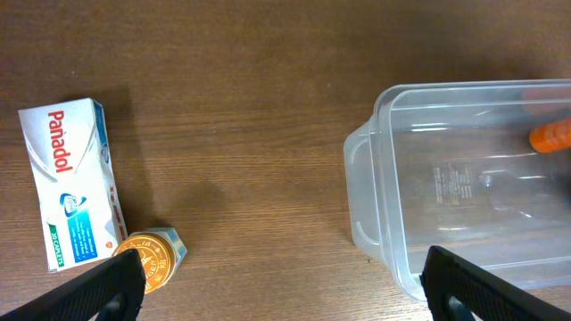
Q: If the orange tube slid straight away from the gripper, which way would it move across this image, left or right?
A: right
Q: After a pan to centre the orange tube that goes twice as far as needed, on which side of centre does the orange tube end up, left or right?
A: left
